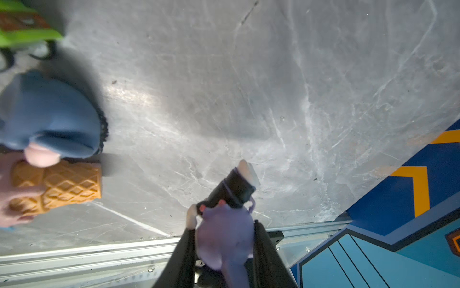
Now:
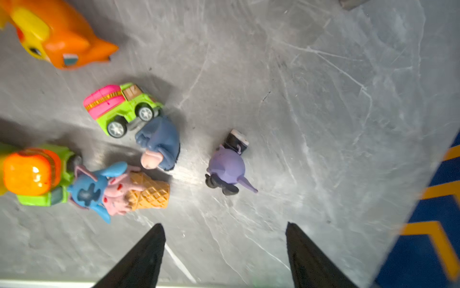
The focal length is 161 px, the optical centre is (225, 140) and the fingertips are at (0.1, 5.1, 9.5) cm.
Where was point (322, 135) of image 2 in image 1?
[336, 83]
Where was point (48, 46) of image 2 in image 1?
out of view
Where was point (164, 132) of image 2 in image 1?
[35, 107]
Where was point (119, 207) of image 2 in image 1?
[5, 222]
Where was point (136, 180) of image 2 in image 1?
[29, 178]
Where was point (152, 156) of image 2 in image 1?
[42, 151]
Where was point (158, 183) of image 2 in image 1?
[79, 170]
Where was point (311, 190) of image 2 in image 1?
[302, 153]
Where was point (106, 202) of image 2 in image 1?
out of view
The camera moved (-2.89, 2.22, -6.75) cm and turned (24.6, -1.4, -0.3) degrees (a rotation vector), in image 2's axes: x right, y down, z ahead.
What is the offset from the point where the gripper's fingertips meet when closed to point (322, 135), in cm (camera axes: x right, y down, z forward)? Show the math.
Match in image 1: (336, 83)
Lens distortion: small, but non-square pixels can throw off triangulation
Depth ≈ 20.4 cm
Right of the camera = (x - centre x) × depth / focal length = (322 - 225) × 20.4 / 161 = 12.3 cm
Down from the camera = (y - centre y) × depth / focal length = (135 - 140) × 20.4 / 161 = -0.6 cm
Offset = (right, down, depth) - fingertips = (12.3, -0.6, 20.4) - (0.1, 5.1, 9.5) = (12.2, -5.7, 10.9) cm
Between the fingers? no
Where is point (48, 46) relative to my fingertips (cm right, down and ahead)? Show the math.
Match in image 1: out of view, so can't triangulate
Depth ≈ 9.7 cm
Right of the camera ≈ -10.6 cm
Down from the camera ≈ -5.3 cm
Offset = (right, down, depth) - fingertips = (-10.6, -5.3, 9.7) - (0.1, 5.1, 9.5) = (-10.7, -10.4, 0.2) cm
Between the fingers? no
